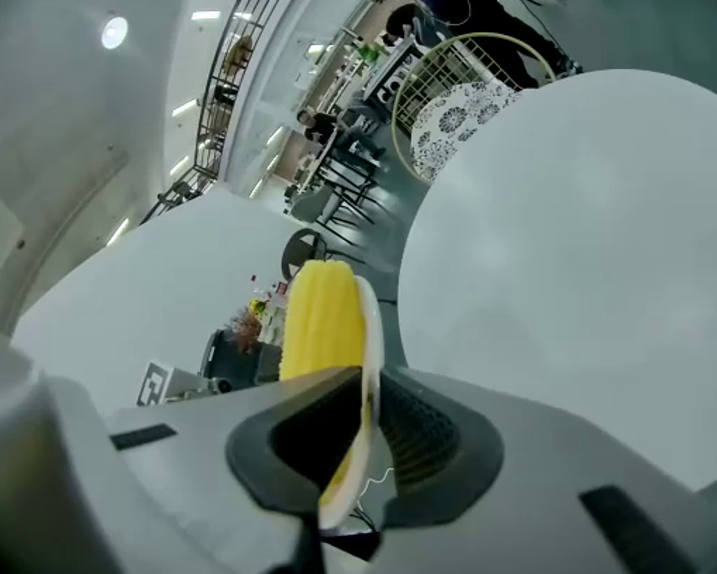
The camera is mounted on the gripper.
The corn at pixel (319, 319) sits 12.4 centimetres from the camera.
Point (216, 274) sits 245.0 centimetres from the camera.
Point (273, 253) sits 304.4 centimetres from the camera.
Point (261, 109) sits 336.8 centimetres from the camera.
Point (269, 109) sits 341.2 centimetres from the camera.
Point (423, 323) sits 28.2 centimetres from the camera.
